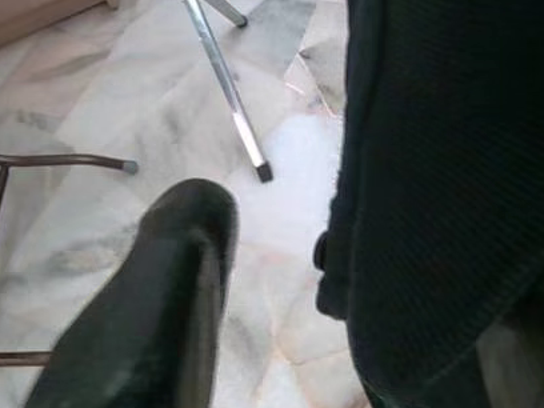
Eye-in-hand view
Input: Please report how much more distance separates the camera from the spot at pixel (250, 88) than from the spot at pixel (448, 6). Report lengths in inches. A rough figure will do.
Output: 40 in
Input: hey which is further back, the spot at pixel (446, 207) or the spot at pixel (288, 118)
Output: The spot at pixel (288, 118)
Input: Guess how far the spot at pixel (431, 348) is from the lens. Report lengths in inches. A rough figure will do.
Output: 3 in
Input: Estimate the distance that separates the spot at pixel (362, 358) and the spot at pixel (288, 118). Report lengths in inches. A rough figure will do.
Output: 37 in
